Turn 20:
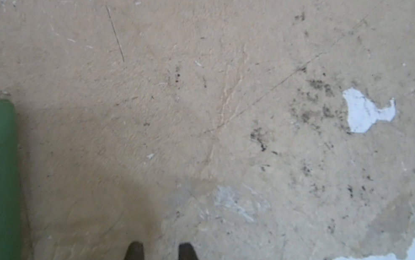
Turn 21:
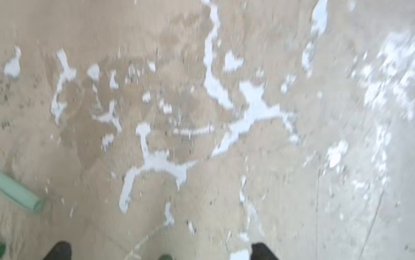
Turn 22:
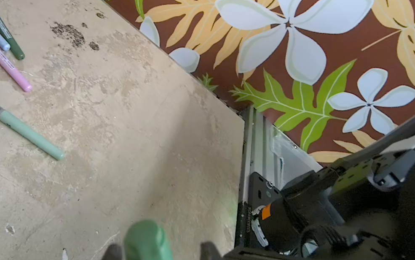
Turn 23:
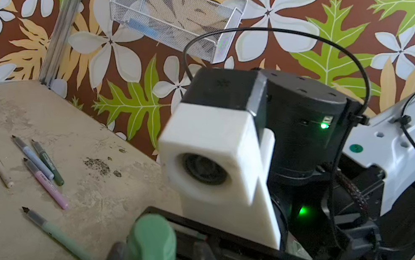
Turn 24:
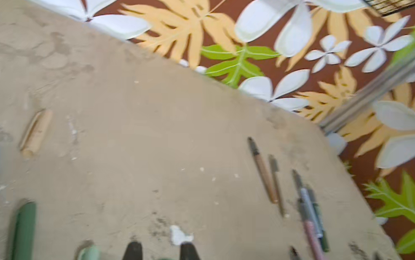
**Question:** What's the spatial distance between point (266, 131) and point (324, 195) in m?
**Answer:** Approx. 0.157 meters

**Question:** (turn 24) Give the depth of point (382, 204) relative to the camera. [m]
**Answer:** Approx. 0.786 meters

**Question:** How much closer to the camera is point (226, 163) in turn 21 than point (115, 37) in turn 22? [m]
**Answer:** 0.267 meters

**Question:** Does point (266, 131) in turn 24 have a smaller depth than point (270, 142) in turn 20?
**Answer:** No

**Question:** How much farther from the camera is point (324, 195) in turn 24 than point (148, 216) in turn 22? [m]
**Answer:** 0.271 meters

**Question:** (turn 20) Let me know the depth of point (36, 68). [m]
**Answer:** Approx. 0.105 meters

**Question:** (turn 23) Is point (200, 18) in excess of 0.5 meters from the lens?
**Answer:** Yes

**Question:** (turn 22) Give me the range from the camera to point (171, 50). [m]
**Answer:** Approx. 0.660 meters

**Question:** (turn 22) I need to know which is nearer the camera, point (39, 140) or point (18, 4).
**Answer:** Point (39, 140)

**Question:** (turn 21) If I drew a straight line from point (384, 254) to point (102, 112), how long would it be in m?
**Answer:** Approx. 0.229 meters

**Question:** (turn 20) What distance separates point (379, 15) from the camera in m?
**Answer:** Approx. 0.169 meters

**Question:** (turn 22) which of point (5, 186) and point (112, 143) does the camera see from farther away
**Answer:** Point (112, 143)

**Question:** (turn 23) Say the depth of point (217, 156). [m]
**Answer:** Approx. 0.097 meters

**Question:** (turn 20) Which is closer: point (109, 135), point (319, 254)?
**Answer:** Point (109, 135)

